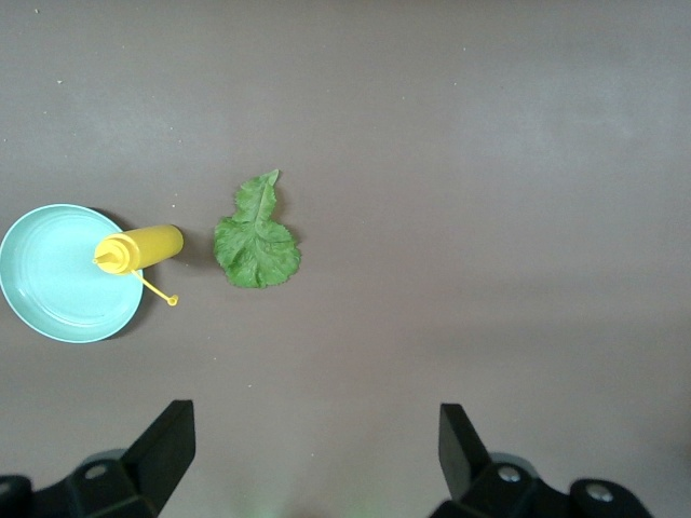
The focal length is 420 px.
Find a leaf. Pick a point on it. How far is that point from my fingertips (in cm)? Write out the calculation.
Where the fingertips would meet: pixel (320, 412), depth ≈ 16.4 cm
Leaf: pixel (257, 254), depth ≈ 59.7 cm
Forward = object depth - fingertip depth = 59.7 - 16.4 = 43.3 cm
Right of the fingertips ≈ -11.8 cm
Down from the fingertips ≈ -6.9 cm
Straight-line distance = √(forward² + right² + down²) = √(43.3² + (-11.8)² + (-6.9)²) = 45.4 cm
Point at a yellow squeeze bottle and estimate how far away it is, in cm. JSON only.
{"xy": [123, 253], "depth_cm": 45.0}
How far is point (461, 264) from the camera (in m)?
0.615
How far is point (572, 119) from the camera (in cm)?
58.2
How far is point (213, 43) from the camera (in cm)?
55.5
